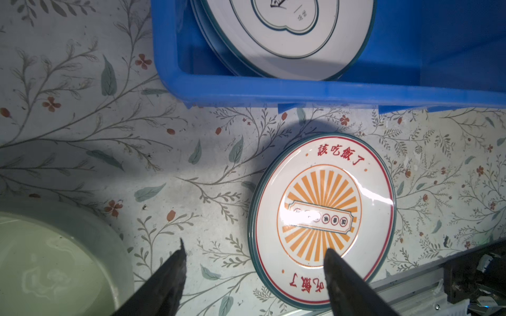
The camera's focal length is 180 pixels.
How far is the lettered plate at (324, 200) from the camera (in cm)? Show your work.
True size ≈ 20.2 cm
Opposite edges: (254, 265), (388, 172)
Apparent size = √((388 - 254)² + (265 - 172)²) = 163 px
Distance from the camera = focal length · true size / apparent size = 180 · 20.2 / 163 = 22.3 cm
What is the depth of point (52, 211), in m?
0.12
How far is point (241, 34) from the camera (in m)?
0.17
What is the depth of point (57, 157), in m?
0.16
